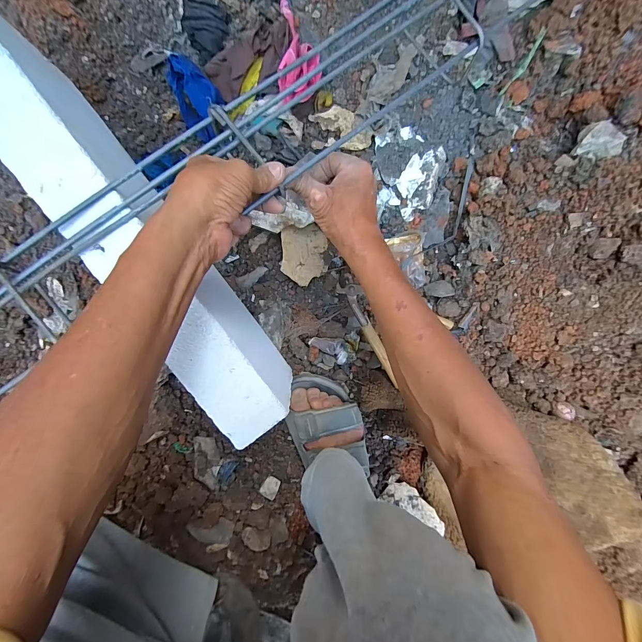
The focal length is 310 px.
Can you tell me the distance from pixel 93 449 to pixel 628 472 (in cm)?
88.3

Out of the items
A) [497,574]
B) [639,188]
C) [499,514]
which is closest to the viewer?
[497,574]

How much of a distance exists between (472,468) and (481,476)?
0.012 metres

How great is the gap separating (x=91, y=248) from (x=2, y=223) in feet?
1.191

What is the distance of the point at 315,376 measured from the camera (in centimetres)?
53.5

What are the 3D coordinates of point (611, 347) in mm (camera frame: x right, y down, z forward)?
(518, 47, 553)

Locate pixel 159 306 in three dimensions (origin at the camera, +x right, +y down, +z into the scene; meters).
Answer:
(-0.125, -0.011, 0.241)

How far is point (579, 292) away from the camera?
0.530m

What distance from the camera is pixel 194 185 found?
0.860 feet

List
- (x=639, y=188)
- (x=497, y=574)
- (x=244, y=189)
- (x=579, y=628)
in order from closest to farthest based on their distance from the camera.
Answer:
(x=579, y=628)
(x=497, y=574)
(x=244, y=189)
(x=639, y=188)

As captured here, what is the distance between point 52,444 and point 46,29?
0.684 meters

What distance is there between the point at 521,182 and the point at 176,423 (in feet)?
2.370

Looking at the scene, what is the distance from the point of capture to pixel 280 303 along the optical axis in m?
0.549

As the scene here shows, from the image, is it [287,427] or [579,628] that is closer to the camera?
[579,628]

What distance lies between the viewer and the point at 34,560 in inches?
6.67

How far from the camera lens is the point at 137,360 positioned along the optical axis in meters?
0.223

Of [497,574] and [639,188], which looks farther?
[639,188]

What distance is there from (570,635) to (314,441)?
38.3 centimetres

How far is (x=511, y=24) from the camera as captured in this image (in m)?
0.551

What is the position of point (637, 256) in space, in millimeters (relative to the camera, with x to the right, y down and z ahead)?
(518, -106, 508)

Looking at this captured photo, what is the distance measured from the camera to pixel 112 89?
0.518m

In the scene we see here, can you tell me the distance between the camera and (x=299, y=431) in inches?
20.38
